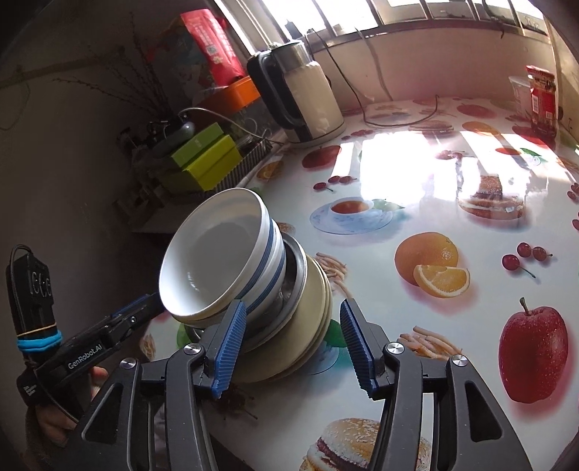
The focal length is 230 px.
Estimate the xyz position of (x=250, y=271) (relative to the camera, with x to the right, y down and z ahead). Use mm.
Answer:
(-23, 21, 129)

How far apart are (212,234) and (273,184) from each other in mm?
247

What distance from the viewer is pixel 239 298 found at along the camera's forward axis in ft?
0.42

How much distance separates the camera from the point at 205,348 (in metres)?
0.08

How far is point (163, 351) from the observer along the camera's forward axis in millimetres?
258

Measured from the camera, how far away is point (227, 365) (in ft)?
0.25

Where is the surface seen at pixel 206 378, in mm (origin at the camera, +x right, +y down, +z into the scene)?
(-29, 49, 64)

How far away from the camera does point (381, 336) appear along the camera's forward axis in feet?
0.26

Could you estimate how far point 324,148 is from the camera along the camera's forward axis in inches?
17.33

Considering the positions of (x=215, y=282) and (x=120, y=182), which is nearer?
(x=215, y=282)

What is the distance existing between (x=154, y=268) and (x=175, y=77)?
86.0 cm

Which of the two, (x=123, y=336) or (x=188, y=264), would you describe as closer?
(x=123, y=336)

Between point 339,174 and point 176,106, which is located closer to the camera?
point 339,174

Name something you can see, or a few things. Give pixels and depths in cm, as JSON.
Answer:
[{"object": "metal bowl", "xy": [295, 267], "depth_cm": 17.4}, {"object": "white bowls", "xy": [217, 260], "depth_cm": 18.7}, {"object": "plates", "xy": [310, 319], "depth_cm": 16.9}]

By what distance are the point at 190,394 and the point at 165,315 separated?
0.32 metres

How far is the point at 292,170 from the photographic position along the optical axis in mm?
433

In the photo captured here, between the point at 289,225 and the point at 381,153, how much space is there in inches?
7.72

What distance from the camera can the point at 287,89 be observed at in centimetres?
38.6
